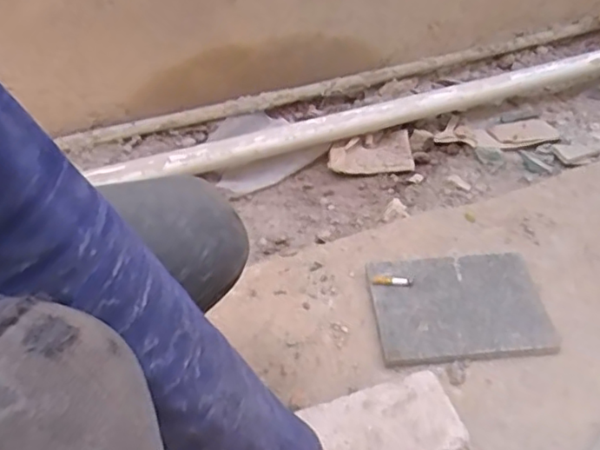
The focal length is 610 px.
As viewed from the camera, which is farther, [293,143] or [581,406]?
[293,143]

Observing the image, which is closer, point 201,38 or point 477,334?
point 477,334

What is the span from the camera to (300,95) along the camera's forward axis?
1.224m

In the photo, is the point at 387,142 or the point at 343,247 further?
the point at 387,142

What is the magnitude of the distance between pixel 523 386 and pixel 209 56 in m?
0.773

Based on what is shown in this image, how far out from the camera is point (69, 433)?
175mm

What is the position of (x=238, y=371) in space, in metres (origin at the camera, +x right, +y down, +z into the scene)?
(-0.033, 0.078, 0.327)

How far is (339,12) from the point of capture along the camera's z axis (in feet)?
4.003

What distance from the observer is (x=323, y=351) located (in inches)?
28.07

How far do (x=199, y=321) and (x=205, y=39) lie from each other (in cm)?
86.4

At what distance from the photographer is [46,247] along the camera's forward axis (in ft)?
0.837

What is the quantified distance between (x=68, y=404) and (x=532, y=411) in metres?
0.585

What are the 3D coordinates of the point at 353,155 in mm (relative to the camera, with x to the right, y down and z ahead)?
(101, -131, 1136)

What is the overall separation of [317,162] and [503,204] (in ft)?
1.237

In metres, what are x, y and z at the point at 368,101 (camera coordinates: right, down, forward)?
(0.139, -0.251, 1.229)

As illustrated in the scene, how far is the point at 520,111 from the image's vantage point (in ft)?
3.970

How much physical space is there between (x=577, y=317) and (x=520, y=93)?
0.656 m

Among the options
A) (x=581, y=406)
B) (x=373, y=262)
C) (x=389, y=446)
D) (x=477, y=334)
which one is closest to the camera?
(x=389, y=446)

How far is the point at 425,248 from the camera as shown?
83.3cm

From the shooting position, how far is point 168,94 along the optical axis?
1.090m

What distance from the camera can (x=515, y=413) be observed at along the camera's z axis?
2.122 feet

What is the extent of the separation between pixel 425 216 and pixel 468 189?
4.72 inches

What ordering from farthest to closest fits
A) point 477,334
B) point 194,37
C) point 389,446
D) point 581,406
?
point 194,37, point 477,334, point 581,406, point 389,446
